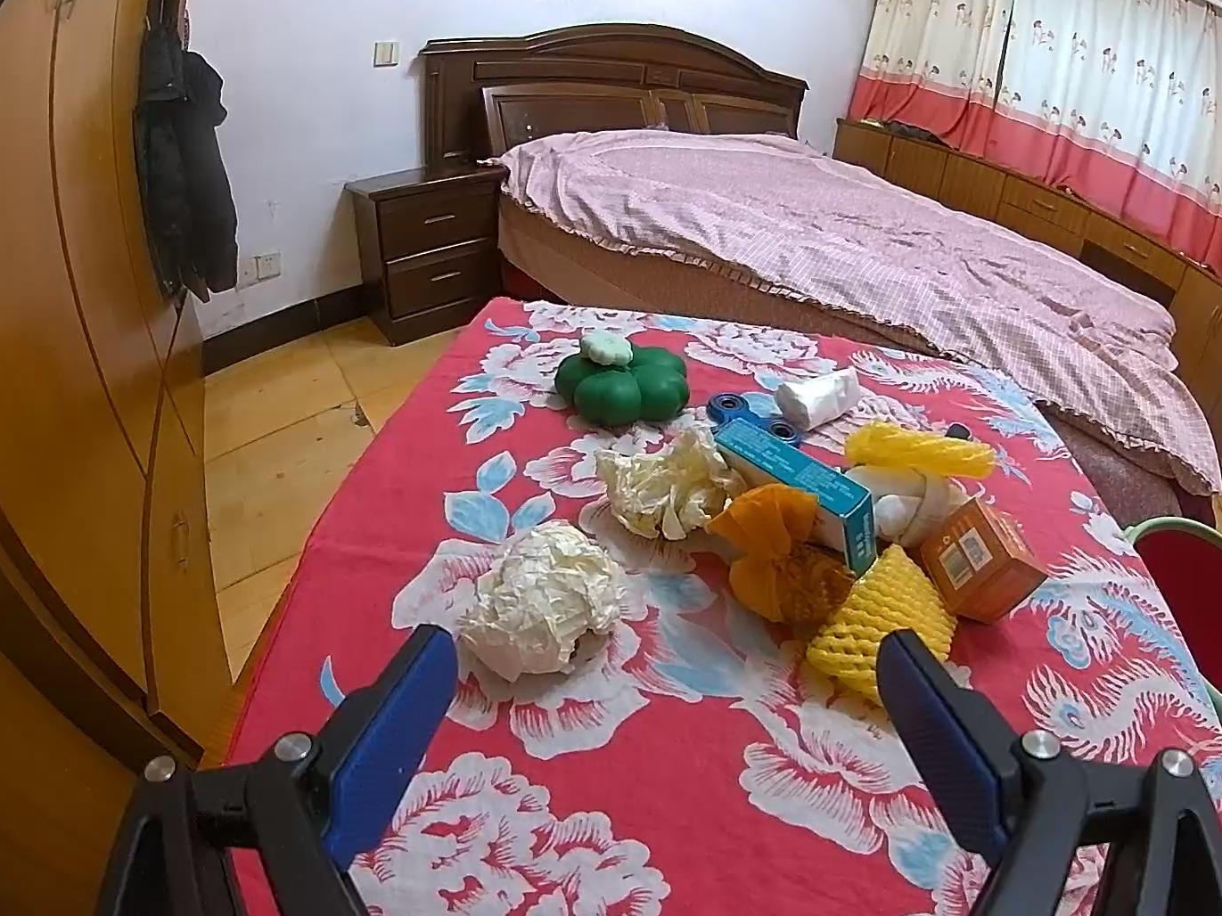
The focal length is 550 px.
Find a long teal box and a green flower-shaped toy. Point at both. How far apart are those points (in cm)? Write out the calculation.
Long teal box: at (763, 458), depth ≈ 25.3 cm
Green flower-shaped toy: at (614, 381), depth ≈ 35.8 cm
Gap across the image ≈ 9.7 cm
Depth gap = 35.8 − 25.3 = 10.5 cm
Total distance = √(gap across the image² + depth gap²) = √(9.7² + 10.5²) = 14.3 cm
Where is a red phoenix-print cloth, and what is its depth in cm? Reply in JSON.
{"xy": [684, 840], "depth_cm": 17.2}
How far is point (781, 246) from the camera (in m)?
1.016
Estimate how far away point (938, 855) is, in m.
0.163
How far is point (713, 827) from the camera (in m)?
0.177
